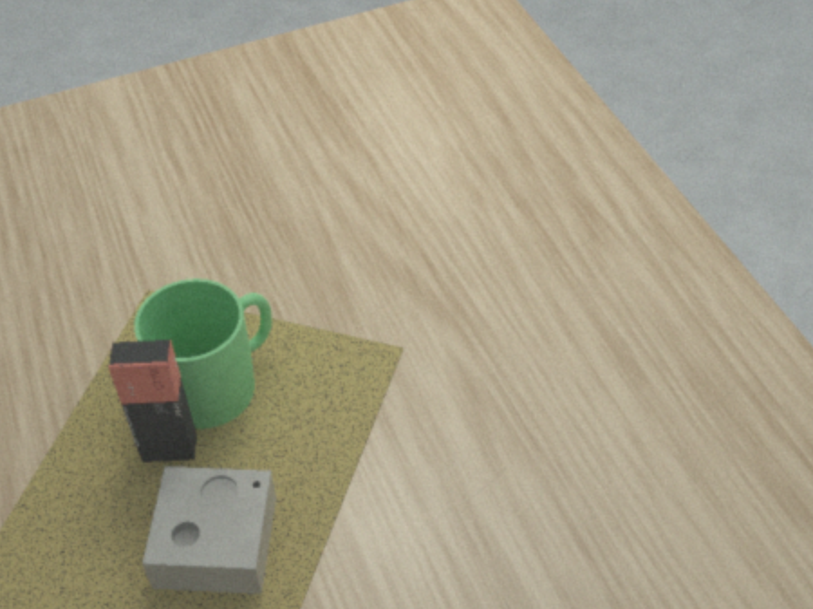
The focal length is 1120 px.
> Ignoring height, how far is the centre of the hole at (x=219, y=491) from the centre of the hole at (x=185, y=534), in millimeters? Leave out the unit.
42
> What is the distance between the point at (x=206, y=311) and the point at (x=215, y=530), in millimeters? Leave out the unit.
200
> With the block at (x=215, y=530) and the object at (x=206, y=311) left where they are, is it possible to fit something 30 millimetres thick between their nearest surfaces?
Yes.
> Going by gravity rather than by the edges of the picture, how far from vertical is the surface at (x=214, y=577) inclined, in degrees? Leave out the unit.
0
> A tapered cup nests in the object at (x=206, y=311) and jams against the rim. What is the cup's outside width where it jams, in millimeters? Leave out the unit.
80
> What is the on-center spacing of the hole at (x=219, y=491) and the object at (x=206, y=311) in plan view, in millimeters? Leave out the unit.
128
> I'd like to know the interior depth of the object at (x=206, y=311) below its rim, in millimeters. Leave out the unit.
86
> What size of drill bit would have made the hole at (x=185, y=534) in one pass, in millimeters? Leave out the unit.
21
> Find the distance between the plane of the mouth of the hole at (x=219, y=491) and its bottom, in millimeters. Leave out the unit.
4
